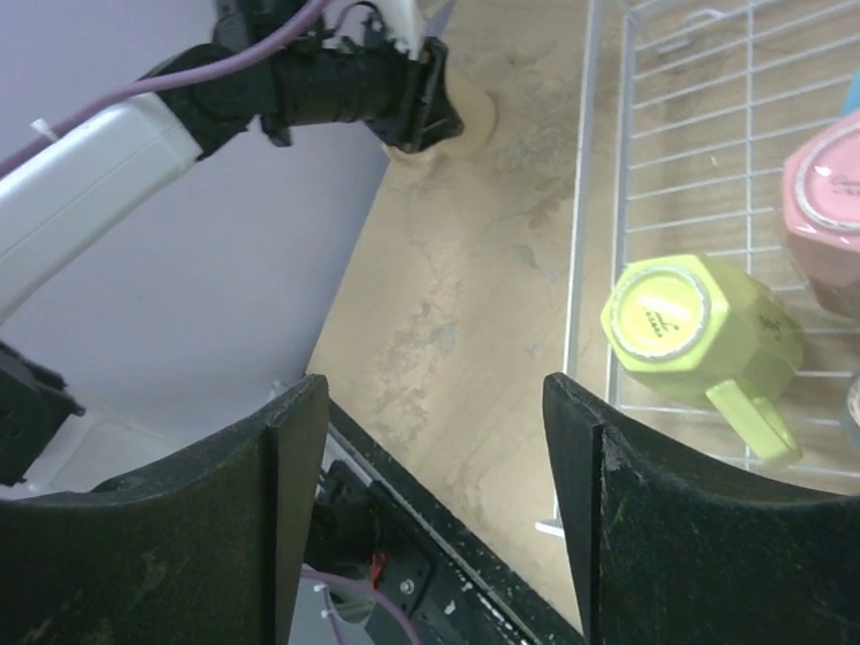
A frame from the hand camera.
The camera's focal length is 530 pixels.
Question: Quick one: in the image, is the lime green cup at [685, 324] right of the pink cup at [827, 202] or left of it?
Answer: Left.

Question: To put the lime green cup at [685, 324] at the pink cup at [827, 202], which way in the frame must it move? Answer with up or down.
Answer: Up.

